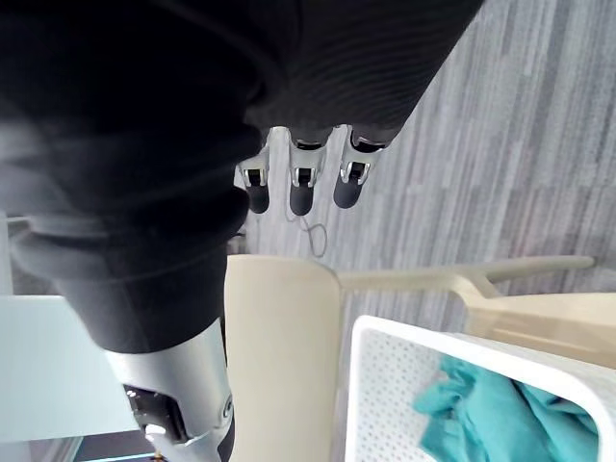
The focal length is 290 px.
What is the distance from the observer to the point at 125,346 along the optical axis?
2.37 inches

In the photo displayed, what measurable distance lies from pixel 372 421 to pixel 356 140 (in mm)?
296

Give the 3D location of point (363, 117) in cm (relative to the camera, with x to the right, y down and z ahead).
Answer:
(1.7, -3.4, 7.8)

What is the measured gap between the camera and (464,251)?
75.4cm

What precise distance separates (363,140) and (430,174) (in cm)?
86.6

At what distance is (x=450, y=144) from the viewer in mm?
807

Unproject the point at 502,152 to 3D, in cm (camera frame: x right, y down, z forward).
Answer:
(46.6, -20.8, 66.0)

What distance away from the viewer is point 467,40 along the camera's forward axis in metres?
0.76

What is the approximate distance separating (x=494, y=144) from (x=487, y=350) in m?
0.66

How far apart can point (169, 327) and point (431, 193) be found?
933mm

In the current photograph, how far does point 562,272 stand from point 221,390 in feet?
2.27

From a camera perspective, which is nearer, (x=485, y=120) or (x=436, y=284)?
(x=436, y=284)

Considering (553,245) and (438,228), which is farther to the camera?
(438,228)

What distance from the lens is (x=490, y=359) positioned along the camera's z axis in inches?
7.79

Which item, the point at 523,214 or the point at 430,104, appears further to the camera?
the point at 430,104

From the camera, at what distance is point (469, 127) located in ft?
2.46

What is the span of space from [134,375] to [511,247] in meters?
0.76

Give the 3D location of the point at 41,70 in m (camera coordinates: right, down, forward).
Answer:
(-0.031, -0.021, 0.034)

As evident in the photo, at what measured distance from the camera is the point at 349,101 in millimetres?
70

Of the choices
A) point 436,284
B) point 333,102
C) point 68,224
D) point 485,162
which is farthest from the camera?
point 485,162

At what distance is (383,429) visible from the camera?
30.4 cm

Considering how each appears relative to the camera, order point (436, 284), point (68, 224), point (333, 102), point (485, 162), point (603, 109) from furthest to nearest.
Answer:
point (485, 162) → point (603, 109) → point (436, 284) → point (333, 102) → point (68, 224)

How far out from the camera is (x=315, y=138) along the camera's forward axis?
0.11 meters
